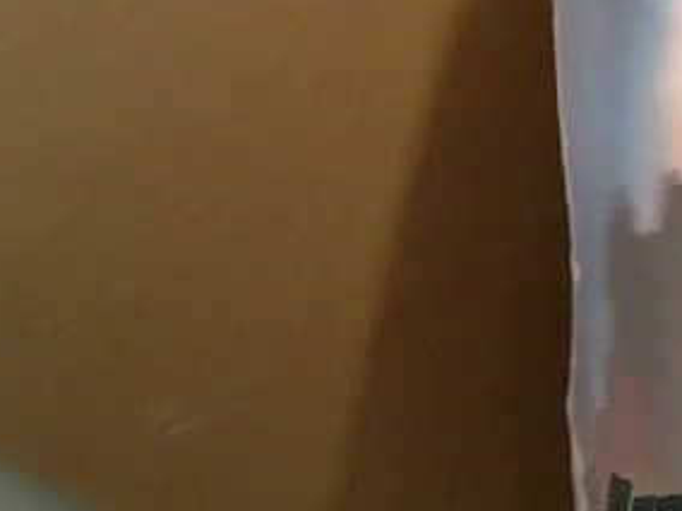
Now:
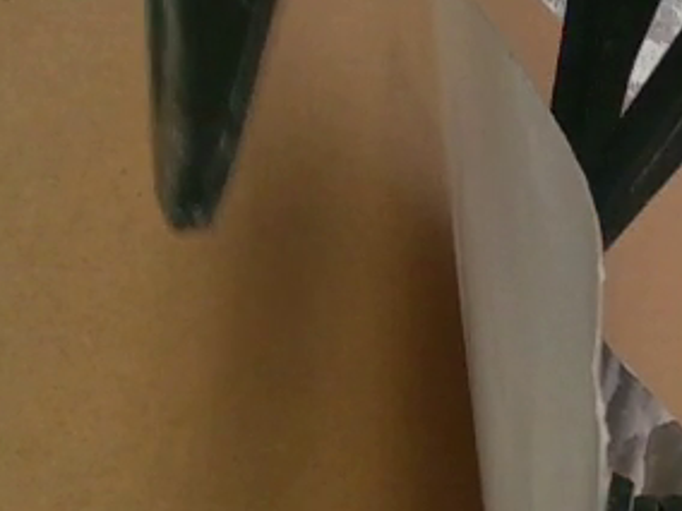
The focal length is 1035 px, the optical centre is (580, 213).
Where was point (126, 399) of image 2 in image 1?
[192, 170]
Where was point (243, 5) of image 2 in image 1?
moved
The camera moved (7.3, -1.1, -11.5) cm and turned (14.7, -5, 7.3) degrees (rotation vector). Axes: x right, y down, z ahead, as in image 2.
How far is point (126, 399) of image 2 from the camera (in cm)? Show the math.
Match in image 1: (192, 170)
Lens distortion: small
Corrected for the turn = (192, 170) rotated by (-14.7, 5, -7.3) degrees = (298, 481)
Parallax in x = 298 - 126 = 172 px
Pixels from centre = 298 - 580 = -282 px
Depth = (focal length × move right - pixels from centre × move ahead) / parallax = (1035 × 7.3 - (-282) × (-11.5)) / 172 = (7555.5 - 3243) / 172 = 4312.5 / 172 = 25.1 cm
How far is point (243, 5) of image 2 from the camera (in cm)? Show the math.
Match in image 1: it moved, so can't triangulate
Estimated depth ≈ 11.5 cm
